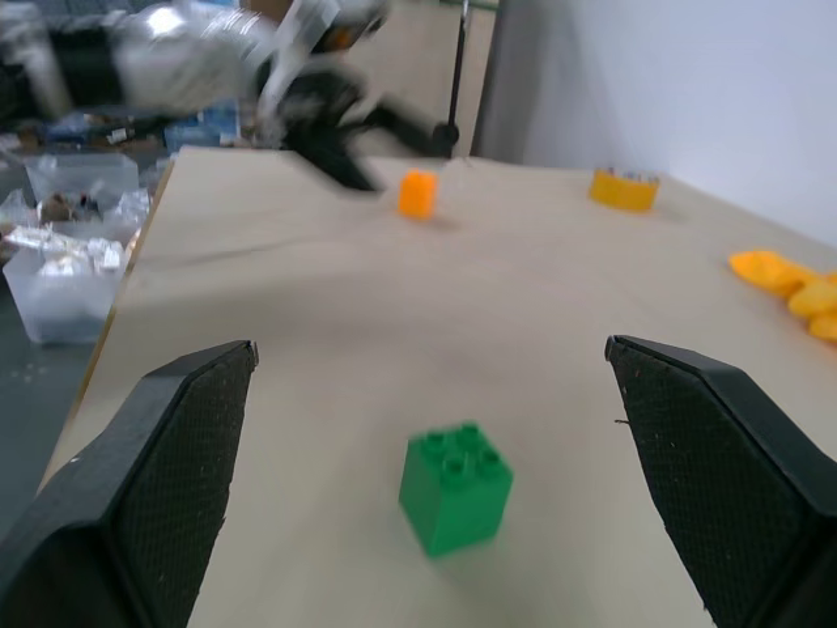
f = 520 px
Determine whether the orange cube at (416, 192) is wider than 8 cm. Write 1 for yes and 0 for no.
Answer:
0
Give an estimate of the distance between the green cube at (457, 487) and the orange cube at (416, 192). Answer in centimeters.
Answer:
39.1 cm.
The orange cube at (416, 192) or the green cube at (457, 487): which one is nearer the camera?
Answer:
The green cube.
